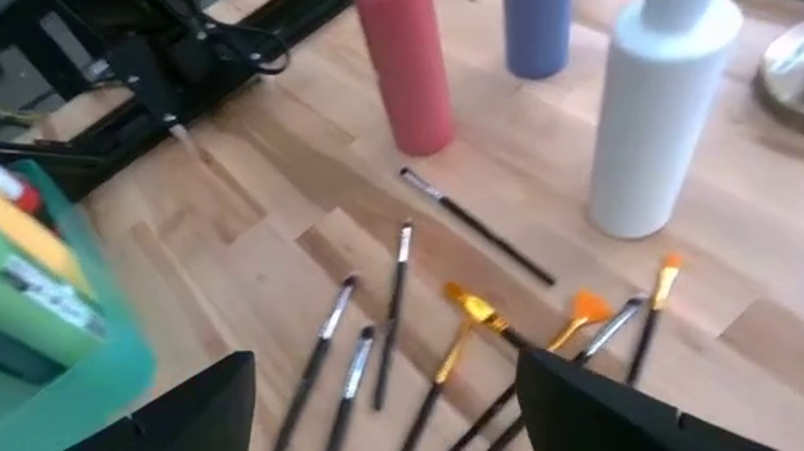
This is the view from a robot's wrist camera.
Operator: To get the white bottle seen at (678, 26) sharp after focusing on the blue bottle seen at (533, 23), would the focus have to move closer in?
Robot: yes
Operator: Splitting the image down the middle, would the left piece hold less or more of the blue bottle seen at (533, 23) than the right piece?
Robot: less
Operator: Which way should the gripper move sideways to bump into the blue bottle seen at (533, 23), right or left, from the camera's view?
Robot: right
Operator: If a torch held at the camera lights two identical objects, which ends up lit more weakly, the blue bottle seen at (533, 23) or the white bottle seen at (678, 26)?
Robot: the blue bottle
